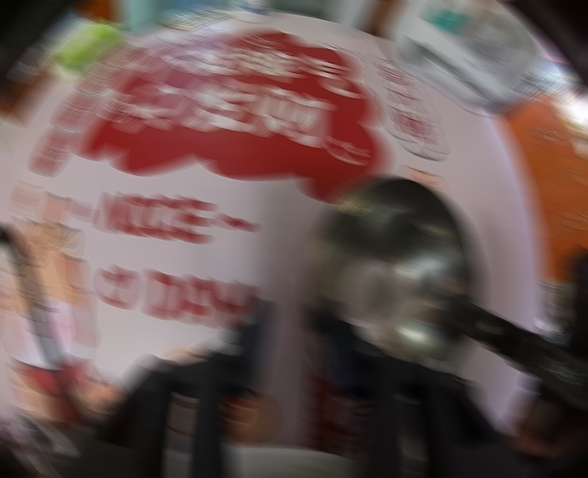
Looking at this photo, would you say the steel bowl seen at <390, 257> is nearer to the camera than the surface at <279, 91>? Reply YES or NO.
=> YES
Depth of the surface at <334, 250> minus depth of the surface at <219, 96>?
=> Approx. -5 cm
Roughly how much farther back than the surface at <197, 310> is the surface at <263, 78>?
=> Approx. 6 cm
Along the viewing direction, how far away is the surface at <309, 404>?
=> Approx. 14 cm
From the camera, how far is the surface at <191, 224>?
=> Approx. 15 cm
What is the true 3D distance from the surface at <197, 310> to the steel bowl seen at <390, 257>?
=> Approx. 14 cm
